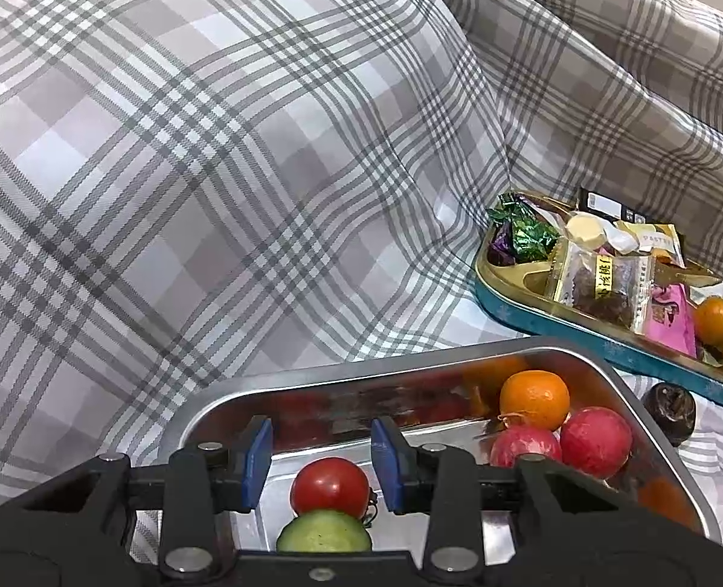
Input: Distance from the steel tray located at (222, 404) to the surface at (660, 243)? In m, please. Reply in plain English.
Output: Looks like 0.429 m.
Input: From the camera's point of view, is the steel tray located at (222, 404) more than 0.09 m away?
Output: yes
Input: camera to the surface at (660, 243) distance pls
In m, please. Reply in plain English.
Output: Approximately 0.386 m.
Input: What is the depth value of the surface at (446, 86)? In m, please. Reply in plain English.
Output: That's 0.375 m.
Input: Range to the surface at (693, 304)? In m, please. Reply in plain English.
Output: Roughly 0.332 m.
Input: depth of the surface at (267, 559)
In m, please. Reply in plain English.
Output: Somewhere near 0.058 m.
